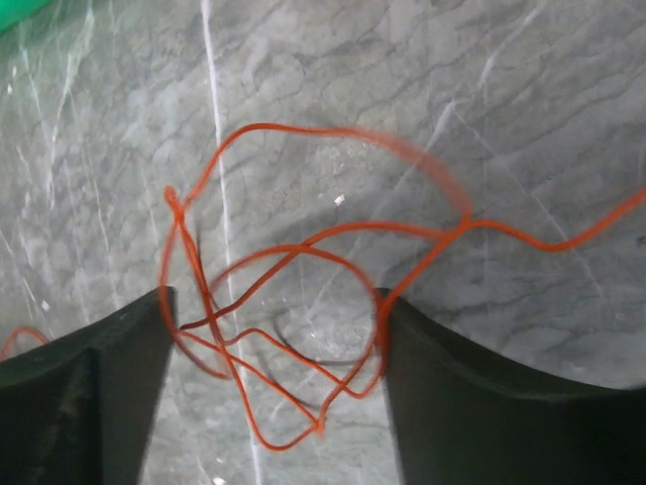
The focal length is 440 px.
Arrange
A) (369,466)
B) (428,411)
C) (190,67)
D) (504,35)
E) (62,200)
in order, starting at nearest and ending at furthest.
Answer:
(428,411) → (504,35) → (190,67) → (369,466) → (62,200)

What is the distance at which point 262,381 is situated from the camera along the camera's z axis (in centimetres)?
19.2

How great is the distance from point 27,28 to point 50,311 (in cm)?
15.3

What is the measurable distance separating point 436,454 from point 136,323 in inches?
2.95

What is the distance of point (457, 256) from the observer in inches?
5.57

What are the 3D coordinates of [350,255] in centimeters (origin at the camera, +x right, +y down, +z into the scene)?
(0.9, 0.4, 15.7)

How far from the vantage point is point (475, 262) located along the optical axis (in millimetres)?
140

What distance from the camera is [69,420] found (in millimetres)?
75

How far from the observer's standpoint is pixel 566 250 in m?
0.13

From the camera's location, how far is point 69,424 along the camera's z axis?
7.5cm

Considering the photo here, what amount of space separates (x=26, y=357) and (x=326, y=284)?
102 millimetres

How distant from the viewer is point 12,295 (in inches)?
10.20

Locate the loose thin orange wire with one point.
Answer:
(278,254)

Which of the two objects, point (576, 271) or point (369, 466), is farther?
point (369, 466)

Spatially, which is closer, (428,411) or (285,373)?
(428,411)

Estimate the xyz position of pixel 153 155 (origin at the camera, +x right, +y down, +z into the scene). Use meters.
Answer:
(-0.071, -0.037, 0.179)

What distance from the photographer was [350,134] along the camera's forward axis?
0.470 ft
